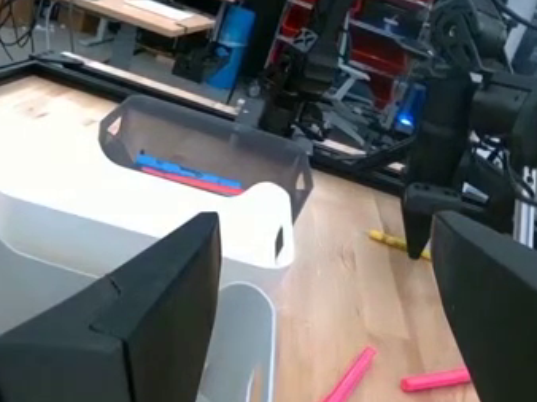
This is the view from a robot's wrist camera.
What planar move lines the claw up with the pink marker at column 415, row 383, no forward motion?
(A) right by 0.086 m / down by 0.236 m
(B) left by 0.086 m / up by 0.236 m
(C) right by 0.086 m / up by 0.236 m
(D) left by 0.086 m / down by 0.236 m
A
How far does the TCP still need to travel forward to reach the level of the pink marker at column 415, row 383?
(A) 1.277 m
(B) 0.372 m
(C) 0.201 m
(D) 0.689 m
C
